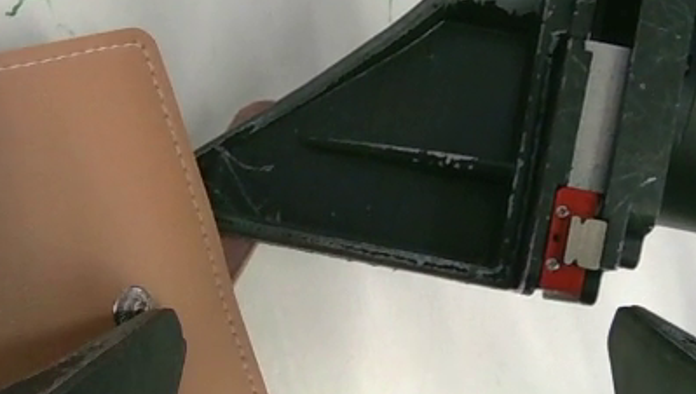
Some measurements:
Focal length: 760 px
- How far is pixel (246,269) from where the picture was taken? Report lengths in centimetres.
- About 20.2 cm.
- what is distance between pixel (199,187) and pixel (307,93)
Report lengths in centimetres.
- About 3.1 cm apart.
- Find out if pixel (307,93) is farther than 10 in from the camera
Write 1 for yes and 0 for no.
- 0
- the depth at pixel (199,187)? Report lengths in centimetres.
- About 16.5 cm from the camera.
